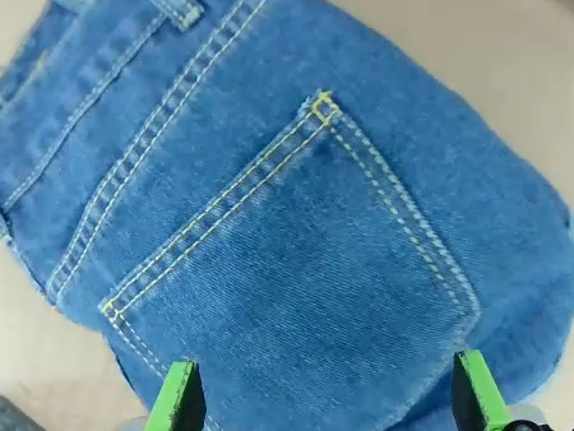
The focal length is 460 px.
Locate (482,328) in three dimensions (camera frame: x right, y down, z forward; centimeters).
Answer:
(8.2, 4.8, 18.0)

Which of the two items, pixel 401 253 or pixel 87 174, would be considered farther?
pixel 87 174

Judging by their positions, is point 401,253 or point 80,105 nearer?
point 401,253

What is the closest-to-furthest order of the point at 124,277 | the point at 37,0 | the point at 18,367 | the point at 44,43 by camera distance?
the point at 124,277
the point at 44,43
the point at 37,0
the point at 18,367

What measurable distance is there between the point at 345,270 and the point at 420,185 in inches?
1.62

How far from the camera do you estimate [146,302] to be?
18.3 centimetres

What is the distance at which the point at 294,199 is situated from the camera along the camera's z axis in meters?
0.17

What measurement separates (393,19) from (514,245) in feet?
0.45

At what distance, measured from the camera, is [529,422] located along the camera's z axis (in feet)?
0.30

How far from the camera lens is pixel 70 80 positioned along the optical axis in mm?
190

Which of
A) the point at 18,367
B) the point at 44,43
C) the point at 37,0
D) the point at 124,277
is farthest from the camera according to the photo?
the point at 18,367

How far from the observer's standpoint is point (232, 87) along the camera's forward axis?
0.17m

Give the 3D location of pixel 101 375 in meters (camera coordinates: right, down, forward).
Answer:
(-0.125, 0.107, 0.283)

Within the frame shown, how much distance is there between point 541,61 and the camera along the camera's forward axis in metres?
0.22

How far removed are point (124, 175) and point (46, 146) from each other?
4.9cm

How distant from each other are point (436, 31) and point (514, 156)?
0.10 m

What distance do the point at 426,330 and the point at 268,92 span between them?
108mm

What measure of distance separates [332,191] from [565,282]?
0.11 m

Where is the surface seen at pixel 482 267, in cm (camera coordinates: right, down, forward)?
(7.3, 2.0, 16.4)

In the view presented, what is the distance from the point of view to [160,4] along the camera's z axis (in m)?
0.18

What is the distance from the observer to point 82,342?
0.920 ft

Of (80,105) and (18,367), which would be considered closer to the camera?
(80,105)

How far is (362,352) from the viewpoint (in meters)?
0.17
